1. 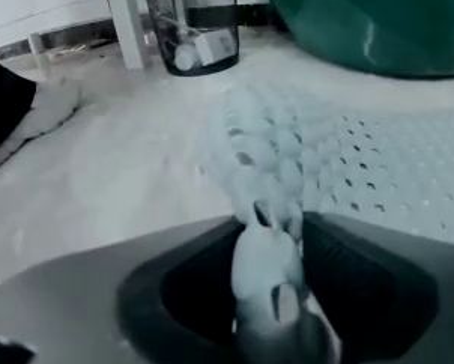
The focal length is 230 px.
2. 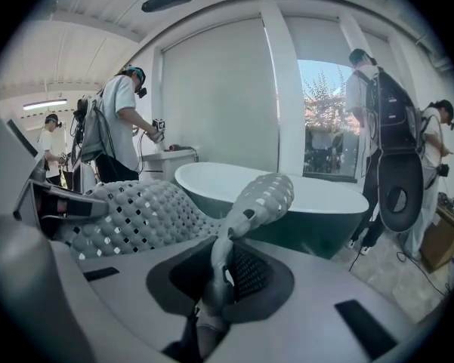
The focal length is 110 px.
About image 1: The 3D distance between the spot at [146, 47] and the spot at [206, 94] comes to thirty-one centimetres.
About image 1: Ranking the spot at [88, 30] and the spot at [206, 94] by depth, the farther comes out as the spot at [88, 30].
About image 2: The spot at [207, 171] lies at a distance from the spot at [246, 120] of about sixty-seven centimetres.
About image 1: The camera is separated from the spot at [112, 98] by forty-five centimetres.
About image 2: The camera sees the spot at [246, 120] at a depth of one hundred nine centimetres.
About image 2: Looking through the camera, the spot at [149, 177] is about ninety-one centimetres away.
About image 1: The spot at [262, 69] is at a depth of forty-five centimetres.
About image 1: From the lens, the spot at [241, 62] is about fifty centimetres away.
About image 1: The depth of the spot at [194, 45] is forty-three centimetres.
